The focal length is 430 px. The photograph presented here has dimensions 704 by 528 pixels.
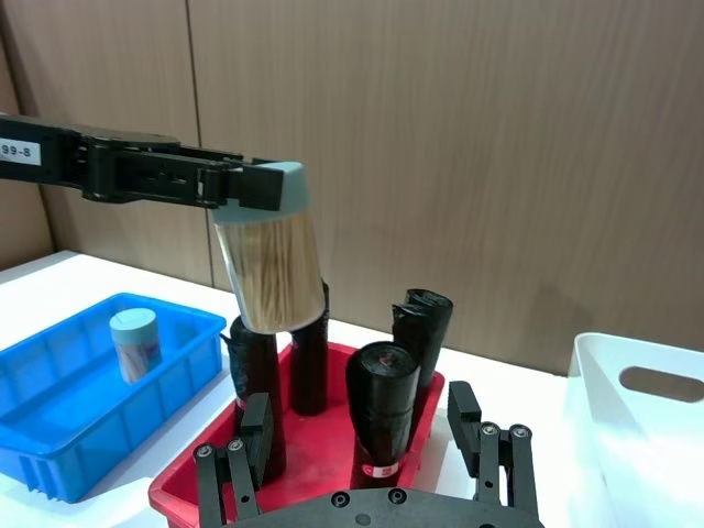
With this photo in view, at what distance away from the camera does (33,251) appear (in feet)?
2.84

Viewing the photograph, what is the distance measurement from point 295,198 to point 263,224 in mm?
20

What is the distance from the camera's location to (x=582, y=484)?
0.34 metres

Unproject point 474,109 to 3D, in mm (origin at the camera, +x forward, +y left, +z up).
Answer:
(507, -146, 182)

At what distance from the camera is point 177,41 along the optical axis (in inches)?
24.84

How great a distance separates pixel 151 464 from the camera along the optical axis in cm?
41.9

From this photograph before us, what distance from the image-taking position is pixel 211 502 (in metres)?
0.12

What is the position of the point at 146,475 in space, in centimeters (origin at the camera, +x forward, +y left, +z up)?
(40.7, 19.3, -20.1)

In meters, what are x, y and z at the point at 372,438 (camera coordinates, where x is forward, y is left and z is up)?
(0.318, -0.016, -0.128)

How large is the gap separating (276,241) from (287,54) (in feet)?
1.50

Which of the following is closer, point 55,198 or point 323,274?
point 323,274

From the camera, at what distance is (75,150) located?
0.600 ft

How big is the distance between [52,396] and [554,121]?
64.8 cm

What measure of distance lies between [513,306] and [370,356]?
1.058 feet

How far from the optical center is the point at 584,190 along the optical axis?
49.0 centimetres

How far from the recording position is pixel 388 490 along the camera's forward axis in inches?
4.34

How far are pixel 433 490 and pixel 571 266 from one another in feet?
1.01

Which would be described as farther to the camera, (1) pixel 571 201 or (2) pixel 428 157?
(2) pixel 428 157

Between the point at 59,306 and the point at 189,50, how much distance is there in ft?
1.49

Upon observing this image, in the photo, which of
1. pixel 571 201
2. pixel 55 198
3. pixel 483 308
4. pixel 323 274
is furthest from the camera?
pixel 55 198

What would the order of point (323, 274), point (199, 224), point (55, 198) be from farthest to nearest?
point (55, 198), point (199, 224), point (323, 274)

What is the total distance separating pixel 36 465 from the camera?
35.4 centimetres

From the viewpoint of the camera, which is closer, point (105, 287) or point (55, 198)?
point (105, 287)
